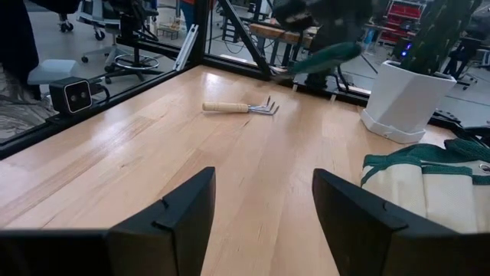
[request] How far must I push the gripper forward so the fingertips line up with the bag at (431, 179)?
[reply] 103 mm
[request] Q: in the end effector's frame, how should the end effector translate to align with the bag at (431, 179)?
[reply] right 162 mm, down 60 mm
